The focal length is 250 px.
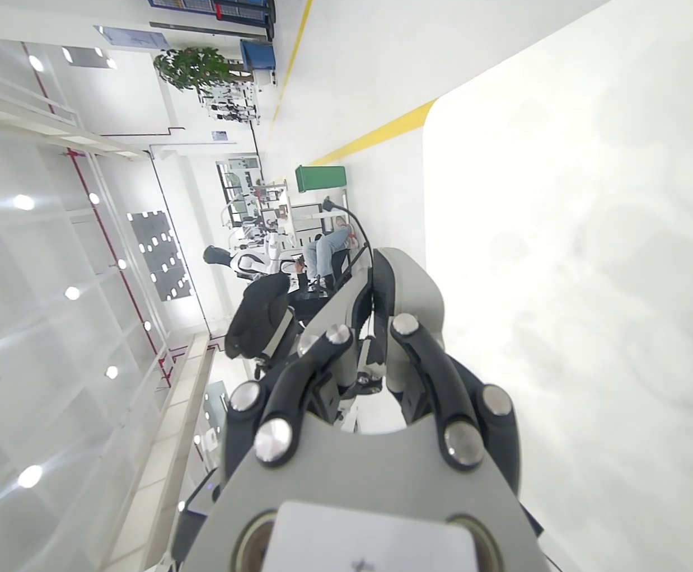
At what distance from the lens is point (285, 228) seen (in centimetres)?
262.7

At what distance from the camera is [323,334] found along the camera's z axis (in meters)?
0.092

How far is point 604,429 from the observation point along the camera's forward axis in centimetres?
24.3

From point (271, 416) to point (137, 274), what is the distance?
8133 mm

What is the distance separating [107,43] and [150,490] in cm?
716.5

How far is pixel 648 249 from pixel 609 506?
0.278 meters

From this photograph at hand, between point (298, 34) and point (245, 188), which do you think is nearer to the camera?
point (298, 34)

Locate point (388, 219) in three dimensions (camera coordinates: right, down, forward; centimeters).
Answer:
(34.3, -53.9, 193.6)

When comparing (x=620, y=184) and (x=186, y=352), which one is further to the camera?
(x=186, y=352)

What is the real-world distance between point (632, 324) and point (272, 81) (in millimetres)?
5822

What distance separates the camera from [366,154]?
2.002 m

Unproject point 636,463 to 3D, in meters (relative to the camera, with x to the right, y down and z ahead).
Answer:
(0.275, 0.167, 0.223)

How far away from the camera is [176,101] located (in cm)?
541.0

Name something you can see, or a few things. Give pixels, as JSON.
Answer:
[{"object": "strap", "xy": [366, 238]}]

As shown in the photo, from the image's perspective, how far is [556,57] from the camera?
0.627 feet

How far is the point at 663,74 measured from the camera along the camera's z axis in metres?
0.139

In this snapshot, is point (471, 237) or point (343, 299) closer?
point (343, 299)

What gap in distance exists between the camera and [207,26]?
339.6 cm
